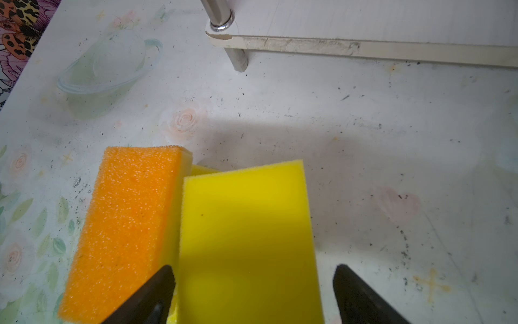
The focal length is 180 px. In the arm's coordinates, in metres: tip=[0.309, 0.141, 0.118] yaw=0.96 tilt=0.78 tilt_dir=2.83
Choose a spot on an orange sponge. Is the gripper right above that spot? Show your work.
Orange sponge: at (126, 213)
Going straight down, the gripper lands at: (255, 273)
Error right in the image: about -0.097 m
Error up in the image: about 0.029 m
Image right, in the arm's axes = (cos(yaw), sin(yaw)) = (cos(0.96), sin(0.96)) = (0.574, 0.819)
Image up, in the arm's axes = (-sin(yaw), cos(yaw)) = (-0.819, 0.574)
Move = error right * image right + error up * image up = -0.097 * (0.574, 0.819) + 0.029 * (-0.819, 0.574) = (-0.079, -0.063) m
New position = tip + move = (0.309, 0.141) + (-0.079, -0.063) = (0.230, 0.078) m
Length of the move = sqrt((-0.079)^2 + (-0.063)^2) = 0.101 m
Lined up (within 0.02 m)? 0.101 >= 0.02, so no
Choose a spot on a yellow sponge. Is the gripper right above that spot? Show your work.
Yellow sponge: at (246, 224)
Going straight down, the gripper lands at: (255, 273)
Error right in the image: about -0.002 m
Error up in the image: about 0.023 m
Image right, in the arm's axes = (cos(yaw), sin(yaw)) = (cos(0.96), sin(0.96)) = (0.574, 0.819)
Image up, in the arm's axes = (-sin(yaw), cos(yaw)) = (-0.819, 0.574)
Move = error right * image right + error up * image up = -0.002 * (0.574, 0.819) + 0.023 * (-0.819, 0.574) = (-0.020, 0.012) m
New position = tip + move = (0.309, 0.141) + (-0.020, 0.012) = (0.289, 0.153) m
Length of the move = sqrt((-0.020)^2 + 0.012^2) = 0.023 m
Lined up (within 0.02 m)? 0.023 >= 0.02, so no
